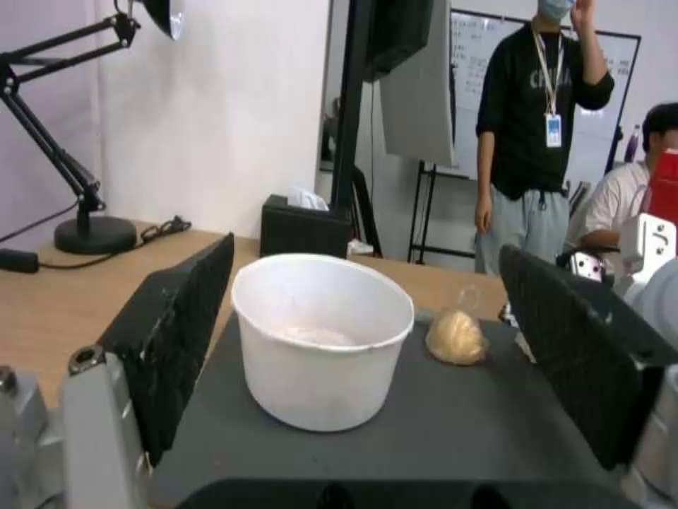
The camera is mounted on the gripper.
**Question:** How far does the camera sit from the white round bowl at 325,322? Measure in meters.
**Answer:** 0.537

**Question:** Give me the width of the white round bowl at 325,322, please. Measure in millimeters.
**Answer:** 181

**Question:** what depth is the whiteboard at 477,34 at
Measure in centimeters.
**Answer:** 269.4

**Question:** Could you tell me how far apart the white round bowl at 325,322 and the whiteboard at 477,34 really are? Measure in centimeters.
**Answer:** 278.8

